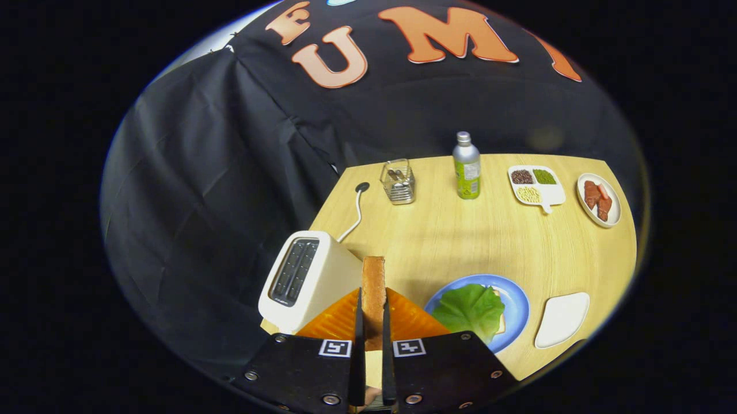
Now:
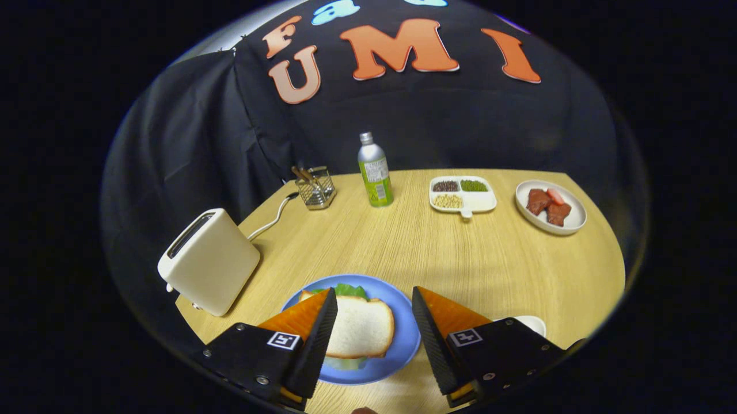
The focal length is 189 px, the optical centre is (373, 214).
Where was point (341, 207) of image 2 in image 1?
[428, 200]
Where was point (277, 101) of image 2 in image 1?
[310, 87]
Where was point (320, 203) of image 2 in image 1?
[408, 199]
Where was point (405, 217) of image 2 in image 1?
[497, 210]
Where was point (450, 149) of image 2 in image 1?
[513, 135]
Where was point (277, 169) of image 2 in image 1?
[325, 155]
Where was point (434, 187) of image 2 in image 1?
[513, 179]
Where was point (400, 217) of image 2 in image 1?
[492, 210]
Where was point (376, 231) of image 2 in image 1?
[477, 226]
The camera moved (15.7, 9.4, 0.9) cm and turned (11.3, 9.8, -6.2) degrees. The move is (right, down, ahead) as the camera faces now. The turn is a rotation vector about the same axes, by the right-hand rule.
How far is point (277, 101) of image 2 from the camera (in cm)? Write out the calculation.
Match in image 1: (310, 87)
Lens distortion: too large to triangulate
Depth ≈ 68.6 cm
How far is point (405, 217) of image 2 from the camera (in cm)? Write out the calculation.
Match in image 1: (497, 210)
Lens distortion: too large to triangulate
Depth ≈ 42.2 cm
